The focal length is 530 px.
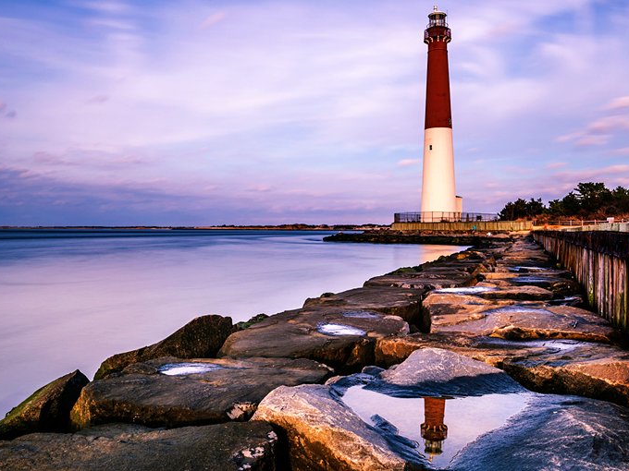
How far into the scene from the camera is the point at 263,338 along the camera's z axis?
3.78 meters

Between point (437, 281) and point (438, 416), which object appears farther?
point (437, 281)

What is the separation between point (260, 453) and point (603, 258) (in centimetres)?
348

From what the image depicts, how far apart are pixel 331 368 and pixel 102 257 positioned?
25218 mm

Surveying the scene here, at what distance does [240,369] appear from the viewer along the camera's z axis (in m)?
2.88

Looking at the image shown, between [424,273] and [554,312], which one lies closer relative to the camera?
[554,312]

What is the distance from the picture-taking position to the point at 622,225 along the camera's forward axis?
7.48 meters

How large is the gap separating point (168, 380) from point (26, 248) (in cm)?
3389

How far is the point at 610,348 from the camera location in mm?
2820

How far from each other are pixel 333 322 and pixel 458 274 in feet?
13.5

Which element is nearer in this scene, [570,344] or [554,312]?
[570,344]

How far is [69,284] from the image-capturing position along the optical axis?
1437 cm

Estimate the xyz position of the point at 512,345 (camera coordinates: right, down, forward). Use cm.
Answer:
(117, 65, 312)

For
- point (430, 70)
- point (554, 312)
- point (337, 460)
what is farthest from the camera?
point (430, 70)

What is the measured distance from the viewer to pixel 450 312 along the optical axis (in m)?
4.13

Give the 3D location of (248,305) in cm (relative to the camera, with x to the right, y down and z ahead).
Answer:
(-140, 148, 1112)

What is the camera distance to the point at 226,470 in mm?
1672

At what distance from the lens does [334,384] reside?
2.69 m

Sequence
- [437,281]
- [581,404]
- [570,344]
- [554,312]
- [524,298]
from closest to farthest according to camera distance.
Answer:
[581,404], [570,344], [554,312], [524,298], [437,281]

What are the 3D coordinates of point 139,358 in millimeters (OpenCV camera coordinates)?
(-1267, 893, 3804)

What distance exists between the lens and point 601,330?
3.28 metres

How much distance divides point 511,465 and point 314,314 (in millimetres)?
2971

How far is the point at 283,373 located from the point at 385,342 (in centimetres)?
89
